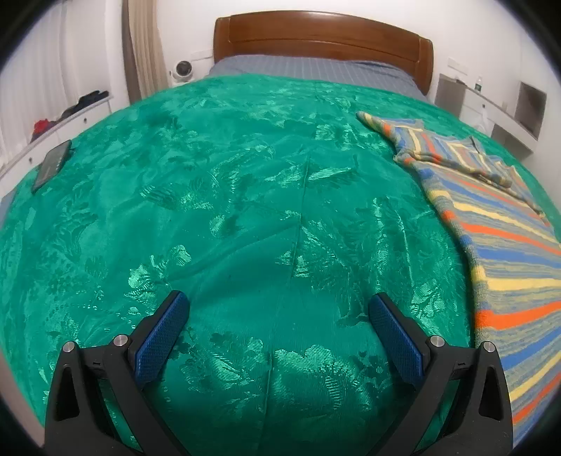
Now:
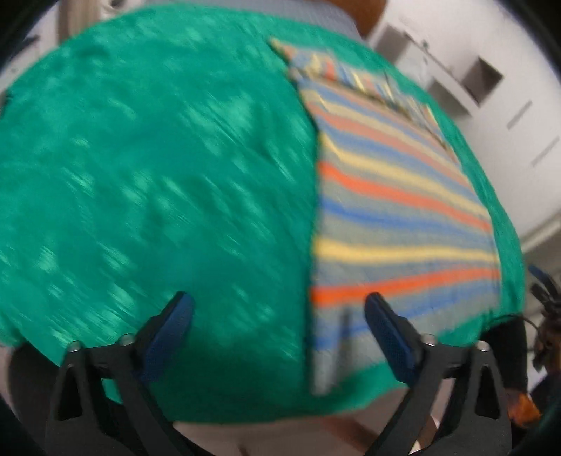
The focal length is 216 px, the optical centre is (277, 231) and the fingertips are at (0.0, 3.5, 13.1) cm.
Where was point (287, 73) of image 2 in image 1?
[398, 157]
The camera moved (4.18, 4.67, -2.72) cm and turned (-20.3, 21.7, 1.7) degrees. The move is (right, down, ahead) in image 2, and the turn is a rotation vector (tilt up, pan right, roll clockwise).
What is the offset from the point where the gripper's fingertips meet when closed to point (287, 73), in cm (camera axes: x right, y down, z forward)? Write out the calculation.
Same point in image 1: (398, 157)
Lens distortion: too large to triangulate
Depth by eye ≈ 21.7 cm
Right of the camera ≈ 1.2 cm
Down from the camera ≈ -19.9 cm
From the fingertips = (right, down, depth) − fingertips = (1.2, -19.9, 21.7) − (0.0, 3.5, 13.1) = (1.2, -23.4, 8.6) cm
Between the fingers? no
